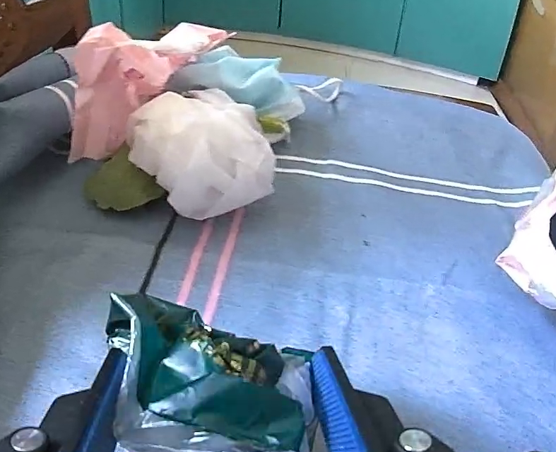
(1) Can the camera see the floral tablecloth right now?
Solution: no
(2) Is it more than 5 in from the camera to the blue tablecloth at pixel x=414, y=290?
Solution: yes
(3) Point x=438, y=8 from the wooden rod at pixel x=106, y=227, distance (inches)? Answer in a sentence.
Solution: This image doesn't seem to have a wooden rod in it.
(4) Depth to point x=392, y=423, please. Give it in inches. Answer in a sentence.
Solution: In camera coordinates, point x=392, y=423 has a depth of 3.2 in.
